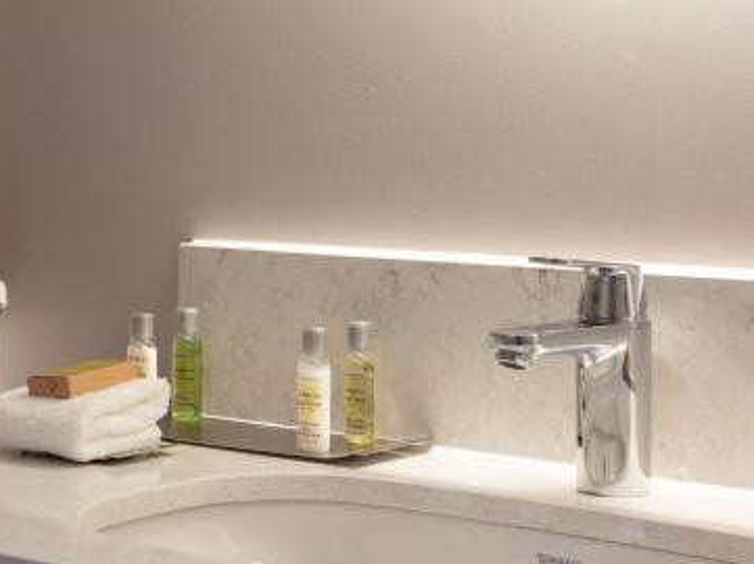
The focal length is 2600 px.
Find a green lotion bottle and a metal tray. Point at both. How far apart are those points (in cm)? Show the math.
Green lotion bottle: pixel (360, 387), depth ≈ 198.5 cm
Metal tray: pixel (280, 439), depth ≈ 201.7 cm
Offset across the image ≈ 7.3 cm
Depth offset = 201.7 - 198.5 = 3.2 cm
Distance = sqrt(offset across the image^2 + depth offset^2) = sqrt(7.3^2 + 3.2^2) = 8.0 cm
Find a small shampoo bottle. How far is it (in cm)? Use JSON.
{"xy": [314, 393], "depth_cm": 196.9}
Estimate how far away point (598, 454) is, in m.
1.844
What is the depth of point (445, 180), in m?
1.993
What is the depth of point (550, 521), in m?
1.803
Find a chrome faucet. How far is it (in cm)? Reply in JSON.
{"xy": [600, 374], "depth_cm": 184.9}
